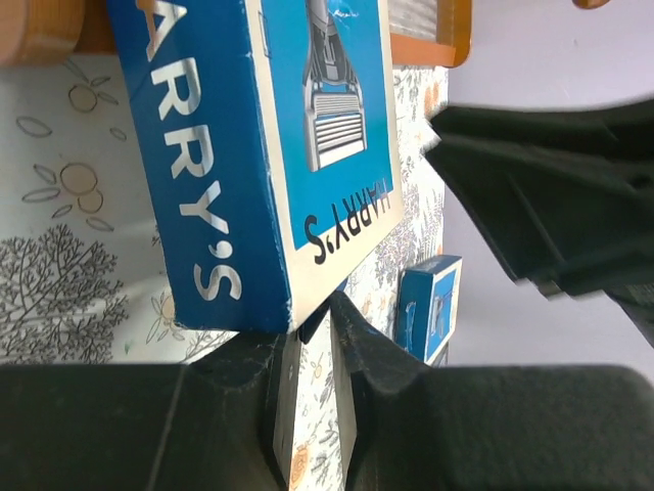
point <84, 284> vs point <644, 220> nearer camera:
point <84, 284>
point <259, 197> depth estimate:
9 cm
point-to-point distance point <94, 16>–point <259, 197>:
6 cm
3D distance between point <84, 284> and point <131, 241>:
2 cm
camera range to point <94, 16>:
9 cm
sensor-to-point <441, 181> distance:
58 cm
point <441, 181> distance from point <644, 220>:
44 cm
